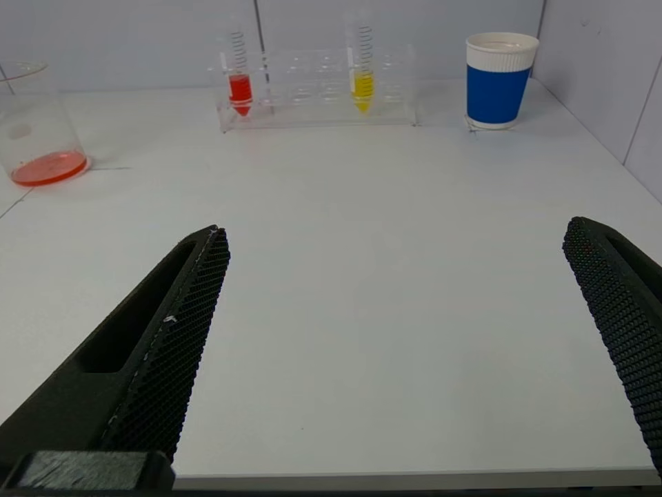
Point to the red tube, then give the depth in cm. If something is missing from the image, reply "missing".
<238, 81>, 54 centimeters
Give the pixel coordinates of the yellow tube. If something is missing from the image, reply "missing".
<363, 69>
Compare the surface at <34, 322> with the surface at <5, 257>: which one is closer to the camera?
The surface at <34, 322>
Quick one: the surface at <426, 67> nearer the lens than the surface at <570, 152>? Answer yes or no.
No
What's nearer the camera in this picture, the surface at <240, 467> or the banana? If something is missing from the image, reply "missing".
missing
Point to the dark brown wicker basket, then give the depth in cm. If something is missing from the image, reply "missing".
missing
